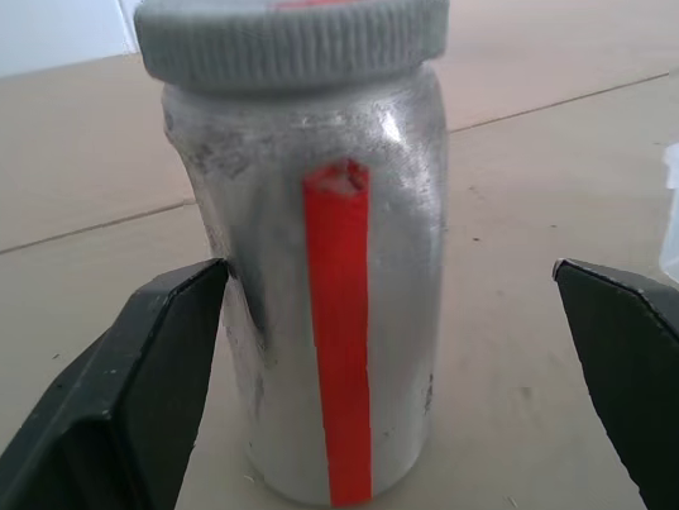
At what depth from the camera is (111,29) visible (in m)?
0.518

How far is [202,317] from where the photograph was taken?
0.084 m

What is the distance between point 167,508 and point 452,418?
3.18 inches

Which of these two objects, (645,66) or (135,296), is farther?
(645,66)

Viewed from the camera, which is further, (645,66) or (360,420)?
(645,66)

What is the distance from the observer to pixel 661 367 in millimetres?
69

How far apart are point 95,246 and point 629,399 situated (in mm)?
207

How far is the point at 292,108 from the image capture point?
0.070 meters

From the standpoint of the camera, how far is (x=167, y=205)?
23.7cm

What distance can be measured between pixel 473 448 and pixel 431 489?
15 mm

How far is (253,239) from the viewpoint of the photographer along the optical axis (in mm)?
83

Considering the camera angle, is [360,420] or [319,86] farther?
[360,420]

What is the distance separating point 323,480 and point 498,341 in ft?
0.221

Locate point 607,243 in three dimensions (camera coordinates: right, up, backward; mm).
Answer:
(98, 4, -180)

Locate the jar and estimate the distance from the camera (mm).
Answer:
(326,285), 84 mm

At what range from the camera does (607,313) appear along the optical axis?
8.2 cm

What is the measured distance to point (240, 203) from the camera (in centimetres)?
7.9

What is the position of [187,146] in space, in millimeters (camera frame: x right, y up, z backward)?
(-24, 17, -79)
